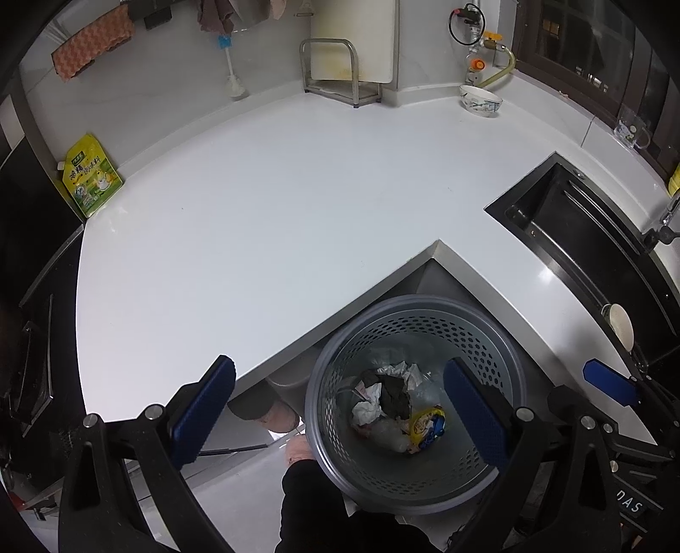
the metal rack at (336,72) distance from viewpoint: 45 cm
the grey perforated trash basket at (425,328) distance from viewpoint: 36 cm
the yellow wrapper at (427,426) distance from viewpoint: 41 cm
the patterned bowl at (480,100) distance from viewpoint: 43 cm
the point at (514,387) distance from viewpoint: 25 cm
